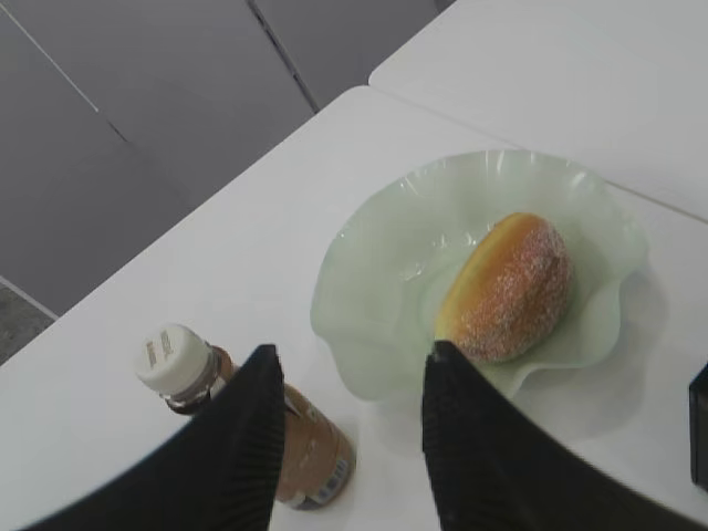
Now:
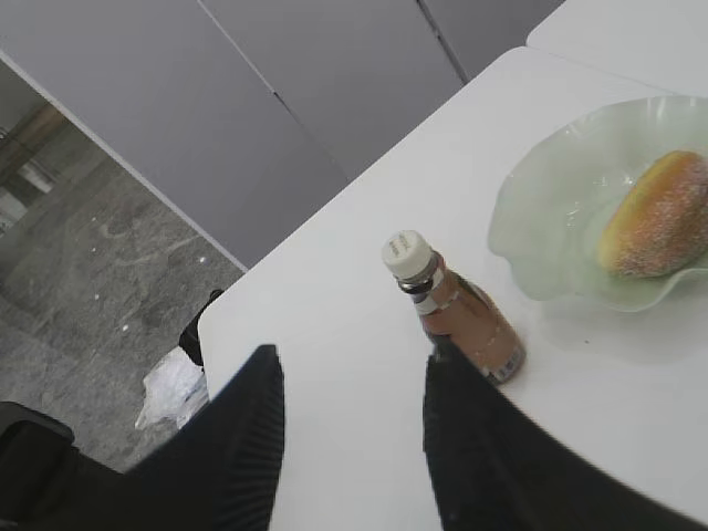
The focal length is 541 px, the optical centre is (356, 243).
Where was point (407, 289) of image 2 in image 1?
[180, 408]
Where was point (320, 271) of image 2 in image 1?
[119, 345]
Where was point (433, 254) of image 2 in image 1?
[211, 356]
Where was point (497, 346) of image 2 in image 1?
[313, 466]
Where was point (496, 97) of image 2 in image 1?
[335, 139]
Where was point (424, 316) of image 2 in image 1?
hidden
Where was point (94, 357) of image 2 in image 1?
out of view
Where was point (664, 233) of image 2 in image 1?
[506, 315]
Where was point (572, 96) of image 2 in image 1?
[412, 143]
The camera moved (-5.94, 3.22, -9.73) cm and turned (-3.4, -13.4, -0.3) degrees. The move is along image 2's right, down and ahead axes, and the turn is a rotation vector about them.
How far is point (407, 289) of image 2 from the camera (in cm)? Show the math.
In image 1: (180, 408)
Lens distortion: small
Without the rotation = (180, 408) rotated by (3.4, 13.4, 0.3) degrees = (313, 366)
Parallax in x = 313 - 407 = -94 px
Pixels from centre = 313 - 356 = -43 px
Depth = (focal length × move right - pixels from centre × move ahead) / parallax = (541 × (-5.94) - (-43) × (-9.73)) / (-94) = (-3213.54 - 418.39) / (-94) = -3631.93 / (-94) = 38.6 cm
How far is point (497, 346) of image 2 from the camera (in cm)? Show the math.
In image 1: (313, 466)
Lens distortion: small
Without the rotation = (313, 466) rotated by (3.4, 13.4, 0.3) degrees = (439, 431)
Parallax in y = 431 - 346 = 85 px
Pixels from centre = 431 - 243 = 188 px
Depth = (focal length × move down - pixels from centre × move ahead) / parallax = (541 × 3.22 - 188 × (-9.73)) / 85 = (1742.02 - (-1829.24)) / 85 = 3571.26 / 85 = 42.0 cm
